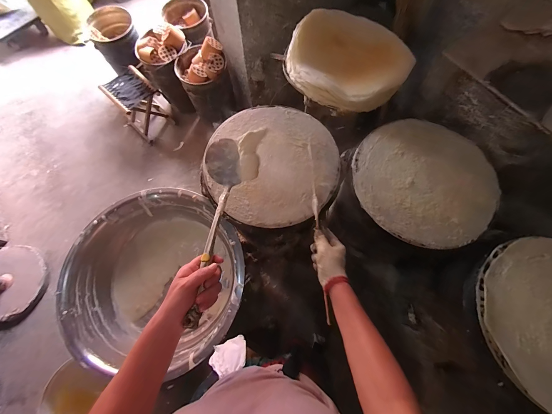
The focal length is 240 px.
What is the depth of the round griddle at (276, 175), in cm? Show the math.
Endpoints: (207, 146), (337, 147)
Physical span ~ 37.9 cm
Span in the image = sqrt((337 - 207)**2 + (147 - 146)**2) = 130 px
Depth = focal length * physical span / span in the image = 240 * 37.9 / 130 = 70.0 cm
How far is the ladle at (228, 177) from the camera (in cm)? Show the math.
Endpoints: (222, 138), (197, 326)
Physical span ~ 35.0 cm
Span in the image = sqrt((222 - 197)**2 + (326 - 138)**2) = 190 px
Depth = focal length * physical span / span in the image = 240 * 35.0 / 190 = 44.2 cm
